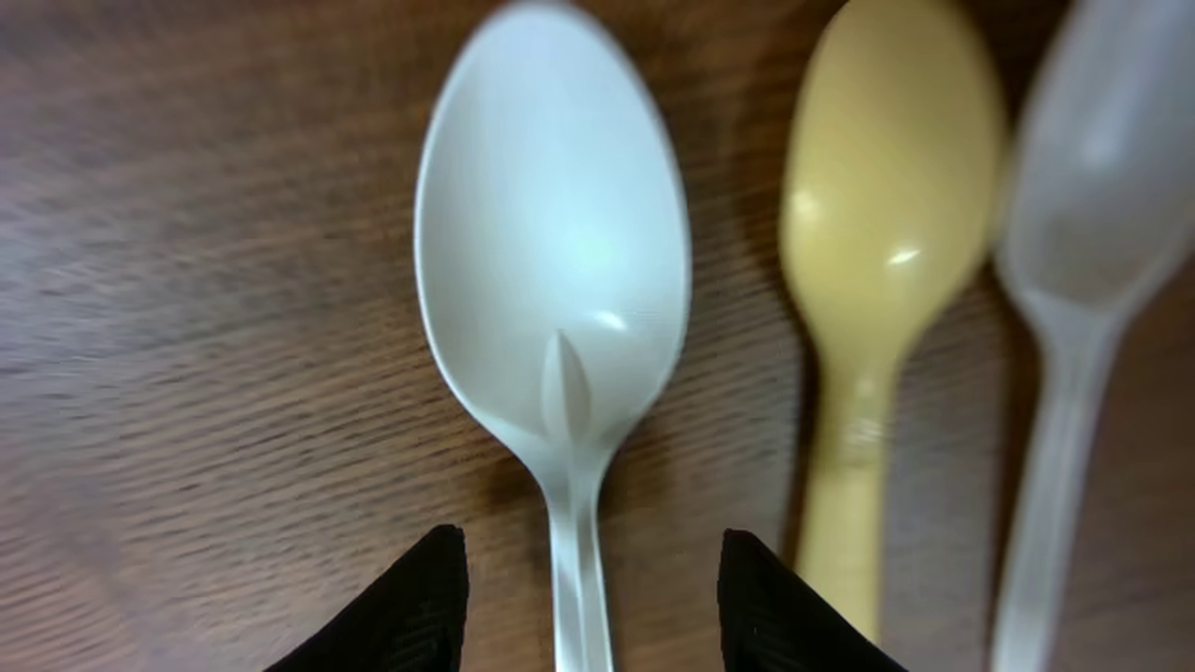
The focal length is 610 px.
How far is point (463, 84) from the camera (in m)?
0.081
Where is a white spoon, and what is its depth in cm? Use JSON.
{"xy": [549, 198], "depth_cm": 8.5}
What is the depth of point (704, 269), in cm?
9.7
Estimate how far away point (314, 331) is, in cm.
9.2
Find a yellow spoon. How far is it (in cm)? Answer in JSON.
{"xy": [899, 129], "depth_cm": 8.5}
